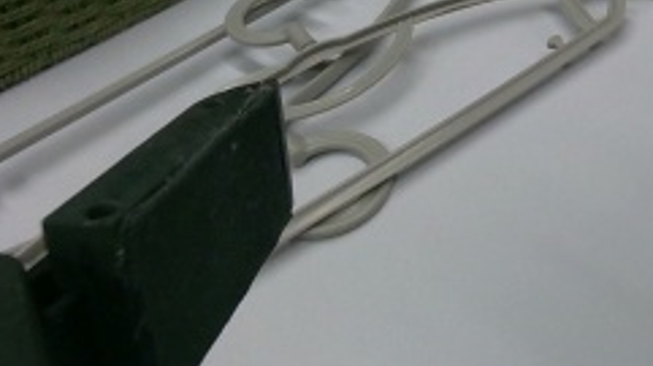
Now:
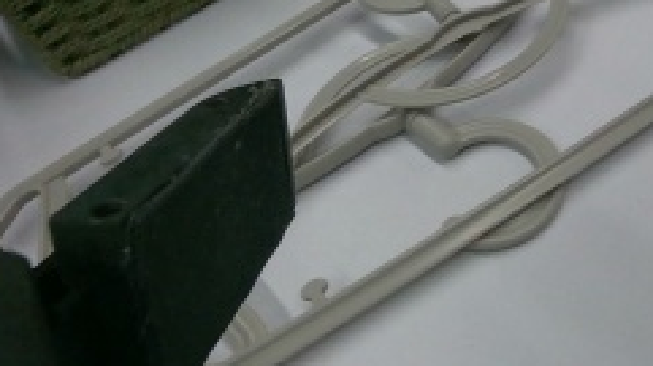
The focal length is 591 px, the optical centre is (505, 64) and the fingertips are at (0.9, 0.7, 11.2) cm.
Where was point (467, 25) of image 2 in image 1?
[322, 54]
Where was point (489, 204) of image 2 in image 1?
[321, 198]
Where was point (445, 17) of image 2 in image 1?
[303, 47]
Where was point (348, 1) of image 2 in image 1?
[221, 37]
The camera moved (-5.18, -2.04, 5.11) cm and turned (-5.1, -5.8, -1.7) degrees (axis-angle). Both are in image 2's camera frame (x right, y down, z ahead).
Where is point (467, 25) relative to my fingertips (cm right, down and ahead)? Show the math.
Match in image 1: (322, 54)
Lens distortion: small
With the camera's turn undone = (322, 54) rotated by (5.1, 5.8, 1.7) degrees = (386, -2)
Disparity in x = 386 - 467 = -81 px
Pixels from centre = 386 - 505 = -119 px
Depth = (focal length * move right - pixels from centre * move ahead) / disparity = (591 * (-5.18) - (-119) * 5.11) / (-81) = (-3061.38 - (-608.09)) / (-81) = -2453.29 / (-81) = 30.3 cm
Right of the camera = (x - centre x) * depth / focal length = (467 - 505) * 30.3 / 591 = -1.9 cm
Down from the camera = (y - centre y) * depth / focal length = (25 - 64) * 30.3 / 591 = -2.0 cm
Offset = (right, down, depth) - fingertips = (-1.9, -2.0, 30.3) - (0.9, 0.7, 11.2) = (-2.8, -2.7, 19.1) cm
Is that point where the fingertips would close? no
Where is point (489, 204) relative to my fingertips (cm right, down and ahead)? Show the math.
Match in image 1: (321, 198)
Lens distortion: small
With the camera's turn undone = (321, 198) rotated by (5.1, 5.8, 1.7) degrees = (384, 137)
Disparity in x = 384 - 489 = -105 px
Pixels from centre = 384 - 505 = -121 px
Depth = (focal length * move right - pixels from centre * move ahead) / disparity = (591 * (-5.18) - (-121) * 5.11) / (-105) = (-3061.38 - (-618.31)) / (-105) = -2443.07 / (-105) = 23.3 cm
Right of the camera = (x - centre x) * depth / focal length = (489 - 505) * 23.3 / 591 = -0.6 cm
Down from the camera = (y - centre y) * depth / focal length = (204 - 64) * 23.3 / 591 = 5.5 cm
Offset = (right, down, depth) - fingertips = (-0.6, 5.5, 23.3) - (0.9, 0.7, 11.2) = (-1.5, 4.8, 12.1) cm
Is that point where the fingertips would close? no
